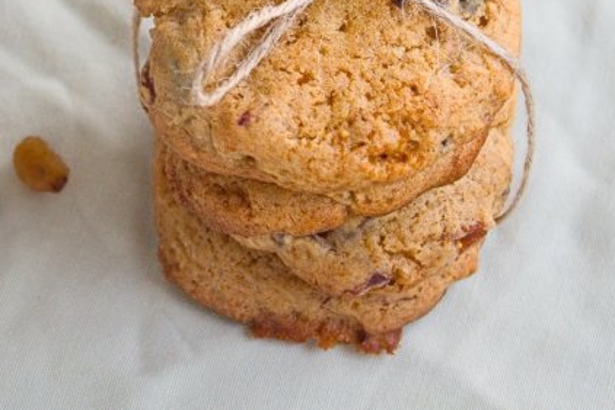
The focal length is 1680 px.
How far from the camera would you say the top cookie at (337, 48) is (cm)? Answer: 27.7 cm, roughly.
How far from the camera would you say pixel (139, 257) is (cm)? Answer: 34.2 cm, roughly.
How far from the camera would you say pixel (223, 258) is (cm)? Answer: 32.3 cm, roughly.
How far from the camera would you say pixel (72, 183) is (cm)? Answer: 35.0 cm, roughly.
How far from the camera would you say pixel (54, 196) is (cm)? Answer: 34.9 cm, roughly.
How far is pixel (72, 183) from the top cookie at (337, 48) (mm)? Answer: About 95 mm, straight-line.
